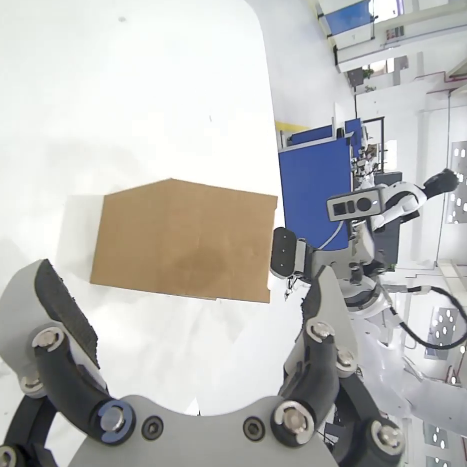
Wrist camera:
Please work out how wide the carton is.
Answer: 77 mm
Estimate the distance from the camera to the carton.
Answer: 164 mm
